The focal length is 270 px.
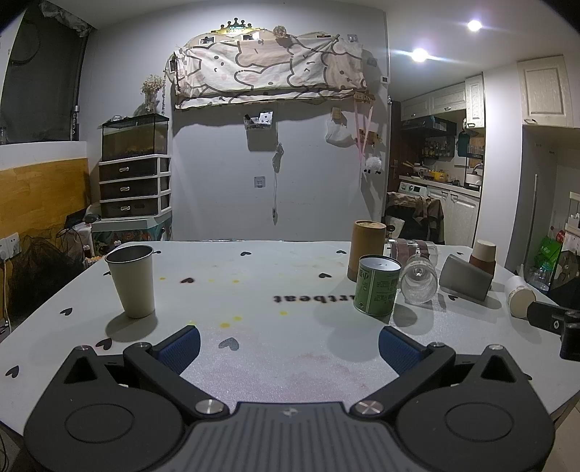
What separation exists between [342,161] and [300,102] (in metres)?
0.369

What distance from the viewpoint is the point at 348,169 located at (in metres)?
1.295

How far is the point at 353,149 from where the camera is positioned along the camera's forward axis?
4.120 ft

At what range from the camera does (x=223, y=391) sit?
271mm

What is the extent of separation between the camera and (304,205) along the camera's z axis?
1.353m

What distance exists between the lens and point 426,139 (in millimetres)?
3101

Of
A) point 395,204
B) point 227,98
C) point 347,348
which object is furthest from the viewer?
point 395,204

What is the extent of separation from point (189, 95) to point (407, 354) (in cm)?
138.9

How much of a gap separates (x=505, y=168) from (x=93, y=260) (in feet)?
8.321

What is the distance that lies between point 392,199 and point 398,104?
2.514m

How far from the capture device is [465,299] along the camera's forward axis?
1.563ft

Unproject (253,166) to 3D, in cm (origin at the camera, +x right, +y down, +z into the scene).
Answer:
(-17.7, -48.9, 126.7)

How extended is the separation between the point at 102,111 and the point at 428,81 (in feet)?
9.059

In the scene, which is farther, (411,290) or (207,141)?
(207,141)

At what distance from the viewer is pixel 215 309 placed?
1.421 ft

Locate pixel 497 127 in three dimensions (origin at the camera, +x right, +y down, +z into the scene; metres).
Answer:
(1.573, -1.036, 1.385)

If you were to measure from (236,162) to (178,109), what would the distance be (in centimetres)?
41.7

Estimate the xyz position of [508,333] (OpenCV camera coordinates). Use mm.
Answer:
(388, 120, 351)

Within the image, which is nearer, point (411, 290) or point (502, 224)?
point (411, 290)

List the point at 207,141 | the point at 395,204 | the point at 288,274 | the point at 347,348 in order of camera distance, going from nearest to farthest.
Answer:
the point at 347,348 → the point at 288,274 → the point at 207,141 → the point at 395,204

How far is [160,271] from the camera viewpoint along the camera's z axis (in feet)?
1.857

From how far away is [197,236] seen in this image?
1.364 meters

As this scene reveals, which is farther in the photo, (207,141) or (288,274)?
(207,141)
